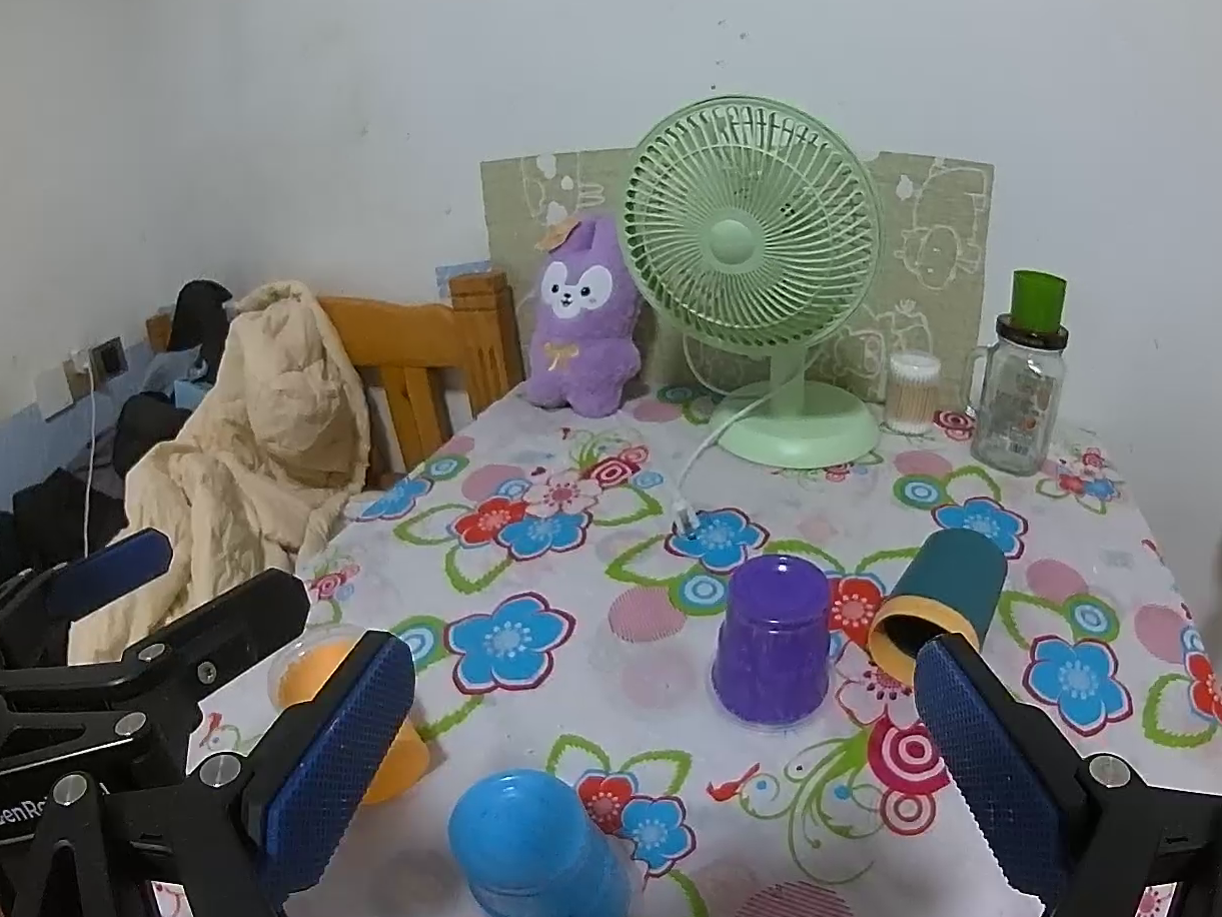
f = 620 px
Jaw opening for the purple cup at pixel x=774, y=643? Round it.
about 6 centimetres
Give the depth of the purple cup at pixel x=774, y=643 relative to the camera. Round it.
about 29 centimetres
Is the blue cup at pixel x=540, y=863 farther from the camera than the teal cup at pixel x=941, y=601, or is it the other way around?
the teal cup
